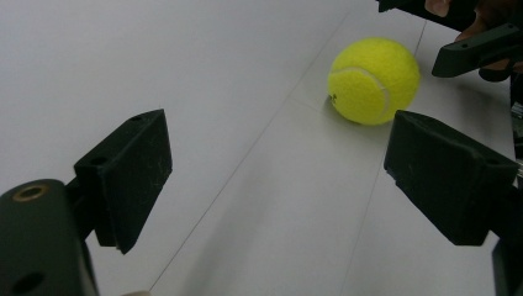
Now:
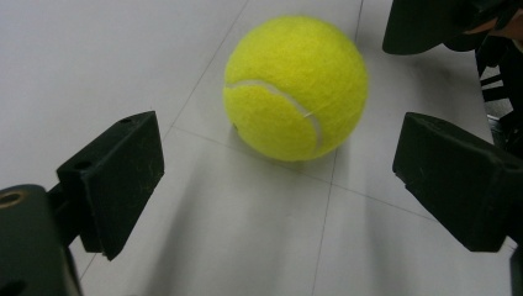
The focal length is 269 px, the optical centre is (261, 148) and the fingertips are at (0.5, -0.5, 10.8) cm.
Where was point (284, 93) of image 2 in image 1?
[372, 75]
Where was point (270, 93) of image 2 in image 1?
[363, 74]
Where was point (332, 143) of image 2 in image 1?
[393, 110]
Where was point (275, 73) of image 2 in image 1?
[368, 64]
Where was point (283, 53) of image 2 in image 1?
[373, 54]
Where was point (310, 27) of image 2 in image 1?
[390, 43]
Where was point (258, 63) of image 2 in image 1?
[358, 59]
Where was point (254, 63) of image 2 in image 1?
[356, 59]
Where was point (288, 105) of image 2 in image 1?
[372, 81]
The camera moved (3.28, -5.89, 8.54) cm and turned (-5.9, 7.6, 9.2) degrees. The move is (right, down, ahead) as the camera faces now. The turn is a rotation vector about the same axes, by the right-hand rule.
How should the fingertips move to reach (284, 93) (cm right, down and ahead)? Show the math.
Match in image 1: (372, 75)
Lens distortion: small
With the camera's turn undone = (372, 75) rotated by (5.9, -7.6, -9.2) degrees = (321, 34)
Shift in y = 34 − 93 = -59 px
Pixels from centre = 34 − 148 = -114 px
Depth = (focal length × move down − pixels from centre × move ahead) ÷ shift = (269 × (-5.89) − (-114) × 8.54) ÷ (-59) = (-1584.41 − (-973.56)) ÷ (-59) = -610.85 ÷ (-59) = 10.4 cm
Right of the camera = (x − centre x) × depth ÷ focal length = (284 − 261) × 10.4 ÷ 269 = 0.9 cm
Down from the camera = (y − centre y) × depth ÷ focal length = (93 − 148) × 10.4 ÷ 269 = -2.1 cm
Offset = (right, down, depth) − fingertips = (0.9, -2.1, 10.4) − (0.5, -0.5, 10.8) = (0.4, -1.6, -0.4) cm
Is that point where the fingertips would close? maybe
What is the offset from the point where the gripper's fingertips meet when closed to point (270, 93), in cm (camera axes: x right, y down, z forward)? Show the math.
Match in image 1: (363, 74)
Lens distortion: small
With the camera's turn undone = (363, 74) rotated by (5.9, -7.6, -9.2) degrees = (312, 34)
Shift in y = 34 − 93 = -59 px
Pixels from centre = 34 − 148 = -114 px
Depth = (focal length × move down − pixels from centre × move ahead) ÷ shift = (269 × (-5.89) − (-114) × 8.54) ÷ (-59) = (-1584.41 − (-973.56)) ÷ (-59) = -610.85 ÷ (-59) = 10.4 cm
Right of the camera = (x − centre x) × depth ÷ focal length = (270 − 261) × 10.4 ÷ 269 = 0.3 cm
Down from the camera = (y − centre y) × depth ÷ focal length = (93 − 148) × 10.4 ÷ 269 = -2.1 cm
Offset = (right, down, depth) − fingertips = (0.3, -2.1, 10.4) − (0.5, -0.5, 10.8) = (-0.2, -1.6, -0.4) cm
Is that point where the fingertips would close? maybe
